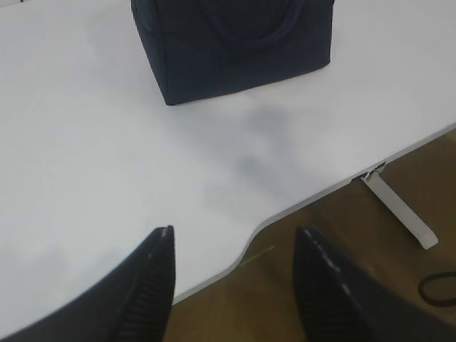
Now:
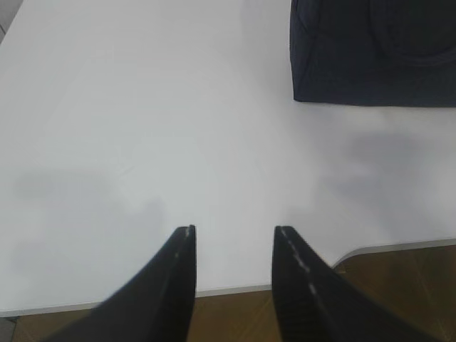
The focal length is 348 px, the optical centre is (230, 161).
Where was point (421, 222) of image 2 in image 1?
[307, 181]
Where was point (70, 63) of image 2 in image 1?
out of view
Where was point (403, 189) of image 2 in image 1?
[285, 157]
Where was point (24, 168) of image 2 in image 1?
out of view
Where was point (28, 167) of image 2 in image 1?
out of view
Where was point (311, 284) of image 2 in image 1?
on the gripper
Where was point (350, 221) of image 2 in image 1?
[250, 202]
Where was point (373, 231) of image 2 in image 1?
[271, 203]
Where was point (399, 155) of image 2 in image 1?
[273, 129]
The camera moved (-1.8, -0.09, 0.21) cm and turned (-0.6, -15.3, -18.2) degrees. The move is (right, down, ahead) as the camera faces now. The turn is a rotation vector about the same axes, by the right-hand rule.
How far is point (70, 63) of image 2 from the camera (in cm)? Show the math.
Same point in image 1: out of view, so can't triangulate
Estimated depth ≈ 49.7 cm
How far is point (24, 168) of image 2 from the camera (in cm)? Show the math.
Same point in image 1: out of view, so can't triangulate
Estimated depth ≈ 38.1 cm
